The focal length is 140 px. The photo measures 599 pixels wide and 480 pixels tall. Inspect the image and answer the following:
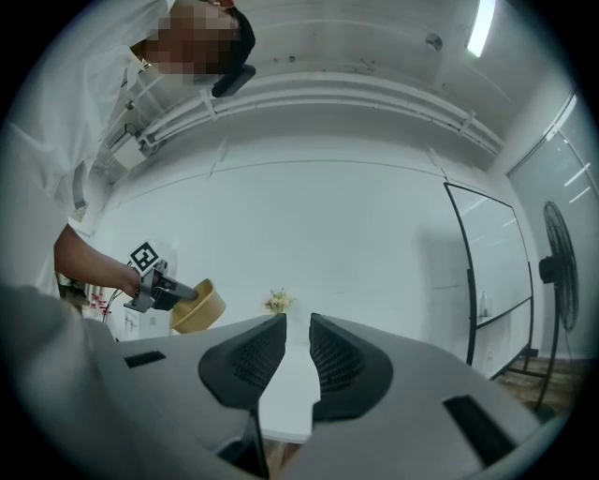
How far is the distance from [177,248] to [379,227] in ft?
5.520

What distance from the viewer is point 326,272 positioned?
0.869 meters

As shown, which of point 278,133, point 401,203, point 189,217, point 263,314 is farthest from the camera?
point 278,133

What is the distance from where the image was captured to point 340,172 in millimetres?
1137

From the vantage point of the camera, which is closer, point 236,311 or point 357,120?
point 236,311

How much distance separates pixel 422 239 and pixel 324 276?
2.687ft

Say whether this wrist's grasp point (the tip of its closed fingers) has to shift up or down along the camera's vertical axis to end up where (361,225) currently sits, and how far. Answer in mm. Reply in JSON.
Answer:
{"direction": "up", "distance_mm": 177}

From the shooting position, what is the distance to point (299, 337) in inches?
29.41

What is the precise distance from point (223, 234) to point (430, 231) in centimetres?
166.3

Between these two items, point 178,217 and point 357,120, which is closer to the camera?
point 178,217

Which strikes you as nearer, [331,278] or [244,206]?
[331,278]

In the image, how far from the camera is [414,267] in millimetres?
822

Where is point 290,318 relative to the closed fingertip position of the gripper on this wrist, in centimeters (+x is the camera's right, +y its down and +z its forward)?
(-5.3, 40.3, 68.5)

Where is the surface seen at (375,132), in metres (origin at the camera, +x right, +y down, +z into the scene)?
(0.935, -1.371, 1.367)

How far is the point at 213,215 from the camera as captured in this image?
1095 mm

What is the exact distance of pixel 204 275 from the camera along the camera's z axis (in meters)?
0.925

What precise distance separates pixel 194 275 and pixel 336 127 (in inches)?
84.20

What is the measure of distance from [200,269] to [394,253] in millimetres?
1423

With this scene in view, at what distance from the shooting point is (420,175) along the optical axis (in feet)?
3.586

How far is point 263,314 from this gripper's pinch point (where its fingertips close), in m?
0.838

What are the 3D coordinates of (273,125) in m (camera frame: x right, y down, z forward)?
(-0.355, -1.555, 1.529)

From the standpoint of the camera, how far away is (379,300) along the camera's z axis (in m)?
0.780

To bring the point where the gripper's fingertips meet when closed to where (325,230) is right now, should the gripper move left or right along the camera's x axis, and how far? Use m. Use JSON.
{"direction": "right", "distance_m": 0.178}

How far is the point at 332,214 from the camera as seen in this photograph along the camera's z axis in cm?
100.2

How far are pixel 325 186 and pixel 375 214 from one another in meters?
0.457

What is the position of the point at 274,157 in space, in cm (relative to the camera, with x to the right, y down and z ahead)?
(-25.8, -84.4, 126.7)

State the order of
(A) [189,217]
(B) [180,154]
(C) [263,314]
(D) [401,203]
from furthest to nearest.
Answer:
(B) [180,154] → (A) [189,217] → (D) [401,203] → (C) [263,314]
